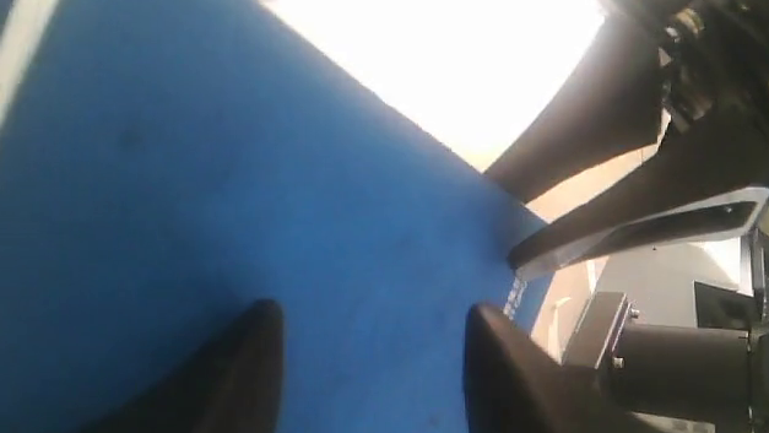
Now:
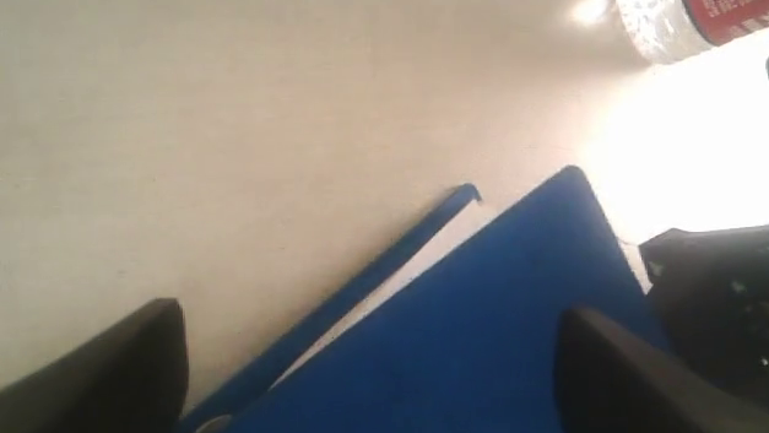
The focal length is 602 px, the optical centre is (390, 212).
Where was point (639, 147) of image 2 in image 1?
out of view
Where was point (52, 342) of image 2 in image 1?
out of view
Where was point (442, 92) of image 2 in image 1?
out of view
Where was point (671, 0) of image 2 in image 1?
out of view
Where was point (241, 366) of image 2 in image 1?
out of view
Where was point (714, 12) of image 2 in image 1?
out of view
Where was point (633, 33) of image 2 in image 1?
out of view
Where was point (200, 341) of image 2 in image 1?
out of view
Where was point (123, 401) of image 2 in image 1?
on the gripper
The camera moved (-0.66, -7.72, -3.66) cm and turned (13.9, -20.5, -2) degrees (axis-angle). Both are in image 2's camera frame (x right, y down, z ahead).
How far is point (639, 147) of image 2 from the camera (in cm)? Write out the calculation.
In image 1: out of view, so can't triangulate
Depth: about 32.7 cm
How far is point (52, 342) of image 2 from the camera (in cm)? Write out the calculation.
In image 1: out of view, so can't triangulate
Depth: about 14.7 cm
